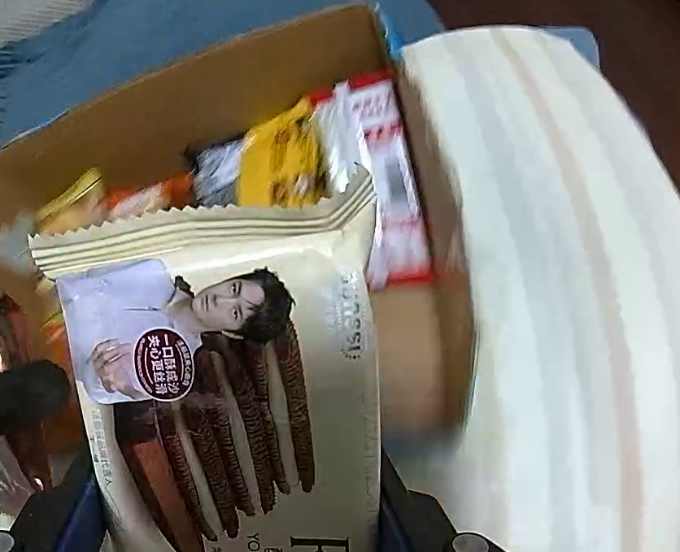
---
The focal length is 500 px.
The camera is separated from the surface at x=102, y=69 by 1.081 m.
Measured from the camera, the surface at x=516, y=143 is 0.321 m away.
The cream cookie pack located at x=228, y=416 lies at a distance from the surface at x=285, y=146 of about 0.250 m.
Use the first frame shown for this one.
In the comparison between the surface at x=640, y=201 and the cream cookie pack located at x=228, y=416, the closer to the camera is the cream cookie pack located at x=228, y=416.
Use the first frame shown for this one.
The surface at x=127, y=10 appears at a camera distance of 1.172 m.
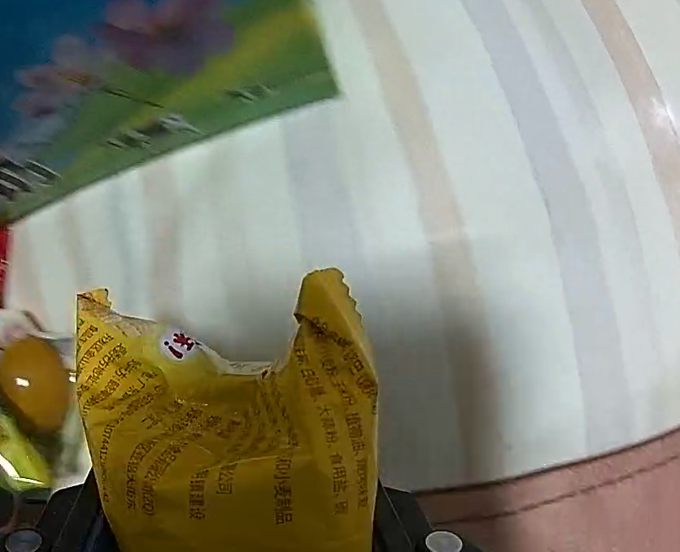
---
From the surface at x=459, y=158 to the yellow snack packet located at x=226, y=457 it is 0.118 m.
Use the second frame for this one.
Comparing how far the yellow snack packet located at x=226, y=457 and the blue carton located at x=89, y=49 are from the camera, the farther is the blue carton.
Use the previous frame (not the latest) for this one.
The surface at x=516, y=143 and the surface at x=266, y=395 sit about 0.288 m from each other.
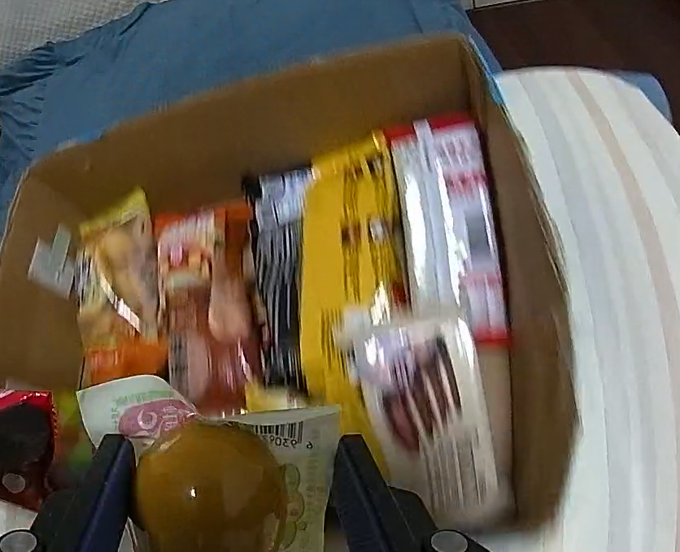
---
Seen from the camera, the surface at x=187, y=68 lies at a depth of 1.086 m.
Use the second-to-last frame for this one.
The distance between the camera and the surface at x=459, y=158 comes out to 0.154 m.
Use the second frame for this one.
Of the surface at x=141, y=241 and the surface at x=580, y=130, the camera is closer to the surface at x=580, y=130.
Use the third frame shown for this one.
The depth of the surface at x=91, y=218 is 0.368 m.
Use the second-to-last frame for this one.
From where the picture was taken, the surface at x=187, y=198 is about 0.174 m away.
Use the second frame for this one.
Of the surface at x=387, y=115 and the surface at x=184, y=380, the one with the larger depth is the surface at x=387, y=115.
